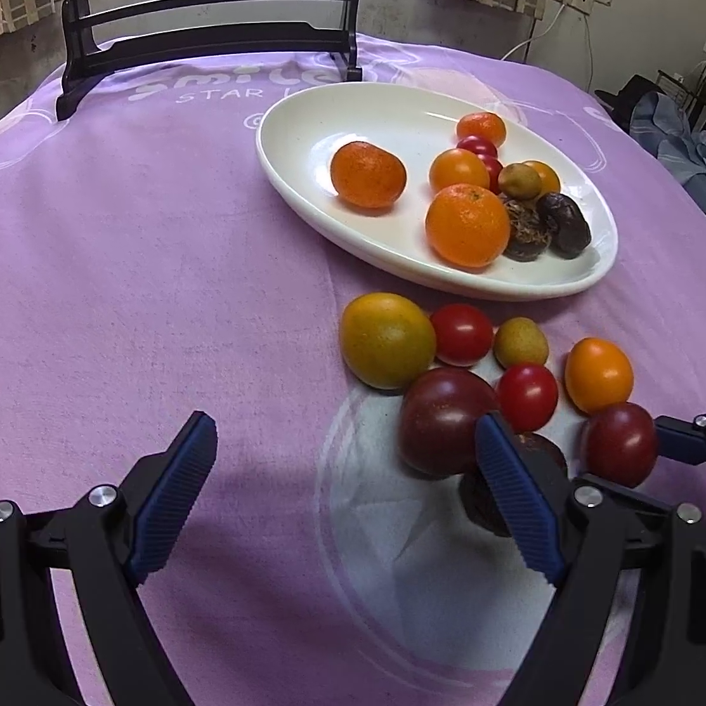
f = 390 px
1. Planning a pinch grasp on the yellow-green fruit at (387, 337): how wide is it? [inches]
Just about 1.5 in.
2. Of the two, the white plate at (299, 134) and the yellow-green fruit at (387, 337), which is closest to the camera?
The yellow-green fruit is closest.
